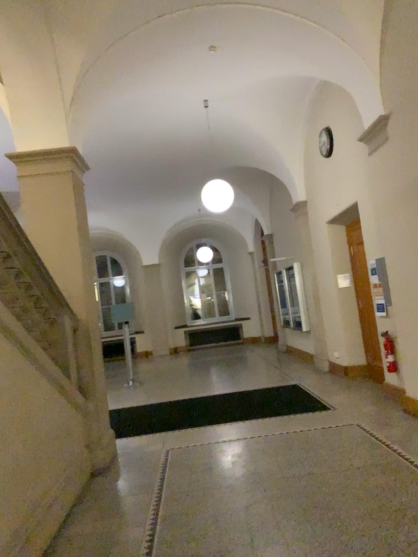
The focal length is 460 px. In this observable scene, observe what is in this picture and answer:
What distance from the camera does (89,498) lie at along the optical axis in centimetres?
384

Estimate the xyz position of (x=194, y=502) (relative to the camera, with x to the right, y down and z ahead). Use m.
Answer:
(-0.11, 1.74, 3.51)

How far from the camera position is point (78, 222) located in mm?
4910

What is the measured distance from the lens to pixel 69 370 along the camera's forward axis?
4.45 m

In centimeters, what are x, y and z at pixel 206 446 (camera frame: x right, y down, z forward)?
(-1, 180, 480)

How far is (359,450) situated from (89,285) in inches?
121

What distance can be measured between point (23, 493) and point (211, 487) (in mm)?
1487

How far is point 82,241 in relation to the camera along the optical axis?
16.0 feet

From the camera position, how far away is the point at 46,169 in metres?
4.80

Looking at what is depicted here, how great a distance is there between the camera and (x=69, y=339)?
4.48 metres

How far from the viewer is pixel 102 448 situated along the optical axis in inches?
191

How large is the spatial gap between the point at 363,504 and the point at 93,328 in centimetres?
301

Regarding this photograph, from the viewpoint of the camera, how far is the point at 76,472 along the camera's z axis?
403 centimetres

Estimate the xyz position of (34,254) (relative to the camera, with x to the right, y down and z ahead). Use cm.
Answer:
(-146, -15, 391)

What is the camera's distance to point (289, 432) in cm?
486
